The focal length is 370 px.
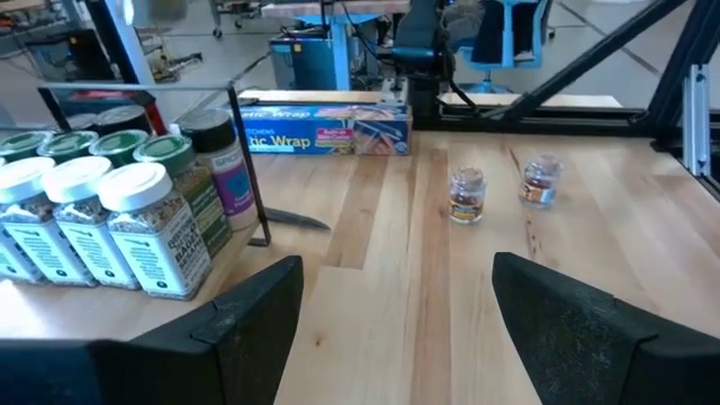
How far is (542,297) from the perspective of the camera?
8.1 centimetres

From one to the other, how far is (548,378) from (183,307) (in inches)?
11.13

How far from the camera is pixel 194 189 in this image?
296 mm

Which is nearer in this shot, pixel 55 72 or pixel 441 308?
pixel 441 308

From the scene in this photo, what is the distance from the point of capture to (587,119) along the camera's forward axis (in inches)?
23.05

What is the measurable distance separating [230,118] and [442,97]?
0.529m

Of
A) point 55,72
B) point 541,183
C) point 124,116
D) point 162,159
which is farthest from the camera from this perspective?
point 55,72

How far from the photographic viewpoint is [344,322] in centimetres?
32.6

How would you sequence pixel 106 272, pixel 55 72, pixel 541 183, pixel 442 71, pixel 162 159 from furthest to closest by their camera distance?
pixel 55 72 > pixel 442 71 > pixel 541 183 > pixel 106 272 > pixel 162 159

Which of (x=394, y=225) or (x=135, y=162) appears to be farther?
(x=394, y=225)

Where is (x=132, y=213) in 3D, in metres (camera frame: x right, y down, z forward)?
(-0.159, 0.005, 0.251)

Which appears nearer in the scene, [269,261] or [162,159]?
[162,159]

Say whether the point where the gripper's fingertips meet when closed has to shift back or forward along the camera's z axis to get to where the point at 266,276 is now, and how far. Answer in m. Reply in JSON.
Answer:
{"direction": "back", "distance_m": 0.022}

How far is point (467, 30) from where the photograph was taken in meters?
1.949

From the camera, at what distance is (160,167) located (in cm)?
26.0

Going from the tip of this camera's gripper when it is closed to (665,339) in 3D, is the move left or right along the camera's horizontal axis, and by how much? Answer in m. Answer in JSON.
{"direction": "right", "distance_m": 0.039}

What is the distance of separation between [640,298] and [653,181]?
22.3 centimetres

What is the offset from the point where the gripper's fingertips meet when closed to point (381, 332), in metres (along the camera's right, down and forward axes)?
(0.007, 0.090, 0.206)

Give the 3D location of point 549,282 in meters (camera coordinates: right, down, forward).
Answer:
(0.042, 0.017, 0.081)

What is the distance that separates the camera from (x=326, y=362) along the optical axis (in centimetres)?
29.5

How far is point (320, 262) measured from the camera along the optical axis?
0.385 m

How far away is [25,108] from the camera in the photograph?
9.310ft

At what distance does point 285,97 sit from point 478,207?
518 millimetres

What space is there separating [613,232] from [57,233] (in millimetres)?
532

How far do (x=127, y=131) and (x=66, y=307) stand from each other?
15.5 centimetres

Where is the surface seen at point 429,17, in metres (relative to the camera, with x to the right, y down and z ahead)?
(0.095, -0.268, 0.516)

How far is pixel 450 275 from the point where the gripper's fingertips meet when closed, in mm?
270
